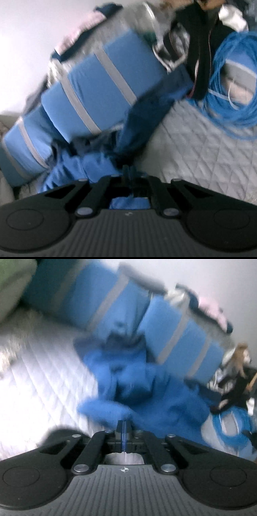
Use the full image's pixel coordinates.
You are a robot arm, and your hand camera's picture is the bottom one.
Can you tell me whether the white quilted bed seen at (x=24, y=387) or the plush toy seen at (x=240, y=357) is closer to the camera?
the white quilted bed
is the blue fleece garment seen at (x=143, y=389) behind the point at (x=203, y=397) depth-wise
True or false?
false
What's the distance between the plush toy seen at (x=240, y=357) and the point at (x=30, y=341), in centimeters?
about 138.0 cm
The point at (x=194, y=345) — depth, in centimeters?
about 71.0 cm
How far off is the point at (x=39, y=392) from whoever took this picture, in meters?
about 0.298 m
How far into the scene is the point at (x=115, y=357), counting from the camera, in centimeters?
about 51.4 cm
